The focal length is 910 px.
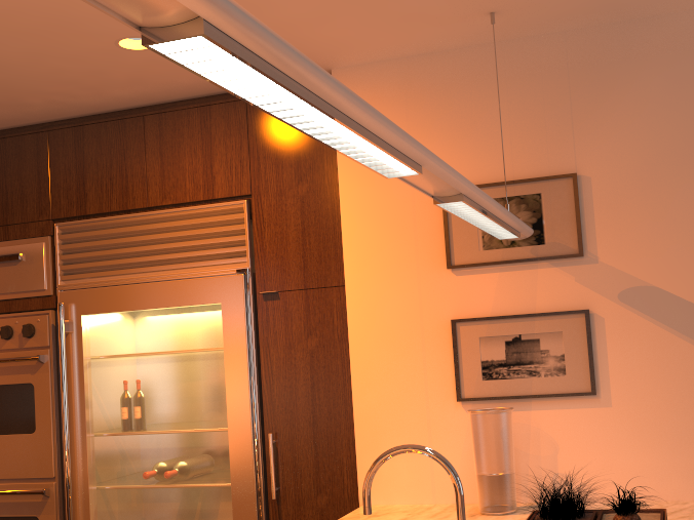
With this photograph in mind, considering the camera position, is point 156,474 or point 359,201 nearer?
point 359,201

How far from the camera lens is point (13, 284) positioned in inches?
158

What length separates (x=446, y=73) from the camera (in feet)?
11.2

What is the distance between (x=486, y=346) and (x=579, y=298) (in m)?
0.37

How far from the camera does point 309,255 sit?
358cm

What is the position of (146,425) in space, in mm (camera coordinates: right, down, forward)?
(-827, 683, 3770)

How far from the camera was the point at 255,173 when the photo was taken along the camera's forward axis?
3686 millimetres

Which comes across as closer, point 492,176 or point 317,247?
point 492,176

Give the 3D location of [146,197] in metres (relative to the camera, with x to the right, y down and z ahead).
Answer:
(-0.84, -0.26, 3.85)

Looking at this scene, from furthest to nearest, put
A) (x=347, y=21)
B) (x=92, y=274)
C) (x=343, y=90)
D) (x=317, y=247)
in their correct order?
1. (x=92, y=274)
2. (x=317, y=247)
3. (x=347, y=21)
4. (x=343, y=90)

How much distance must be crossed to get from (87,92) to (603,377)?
2.28m

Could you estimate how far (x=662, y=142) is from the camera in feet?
10.3

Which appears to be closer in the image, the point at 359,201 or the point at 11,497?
the point at 359,201

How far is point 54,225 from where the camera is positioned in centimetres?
398

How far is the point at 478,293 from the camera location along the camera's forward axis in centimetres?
331

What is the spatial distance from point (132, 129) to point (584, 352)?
6.81ft

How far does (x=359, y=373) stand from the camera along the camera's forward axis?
135 inches

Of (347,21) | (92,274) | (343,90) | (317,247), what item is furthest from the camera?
(92,274)

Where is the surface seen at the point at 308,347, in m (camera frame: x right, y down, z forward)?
(-0.15, 0.34, 3.55)

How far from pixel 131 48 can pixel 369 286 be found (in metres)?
1.20

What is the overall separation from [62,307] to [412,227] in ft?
5.07

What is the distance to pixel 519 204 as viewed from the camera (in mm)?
3267

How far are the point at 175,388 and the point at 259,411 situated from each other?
386 mm
